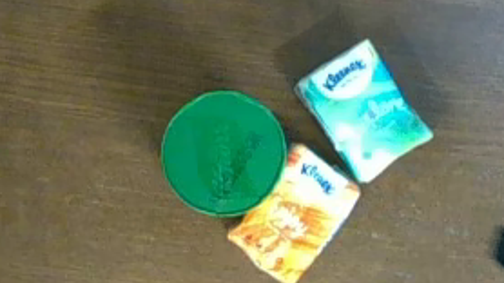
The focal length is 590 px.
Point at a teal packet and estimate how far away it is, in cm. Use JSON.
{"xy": [350, 93], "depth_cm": 36.1}
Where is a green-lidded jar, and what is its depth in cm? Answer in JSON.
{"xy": [225, 147], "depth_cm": 31.0}
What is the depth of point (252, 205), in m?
0.310
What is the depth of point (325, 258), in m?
0.390
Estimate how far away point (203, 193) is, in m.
0.310
